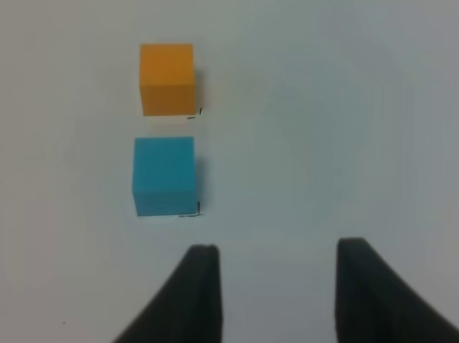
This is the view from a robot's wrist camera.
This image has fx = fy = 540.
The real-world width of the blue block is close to 4.1 cm.
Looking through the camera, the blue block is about 35.5 cm away.
